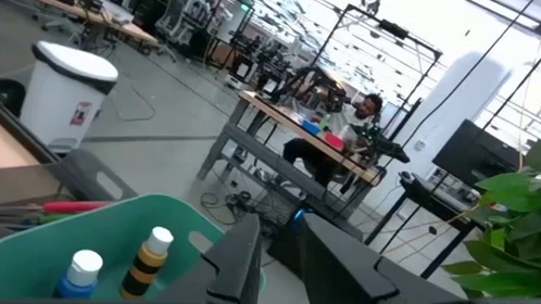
- the teal bin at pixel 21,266 side relative to gripper (left/right): left
- the white cap at pixel 86,263 from gripper fingertips: 275 millimetres
- the teal bin offset from the gripper tips along pointing direction: 153 millimetres
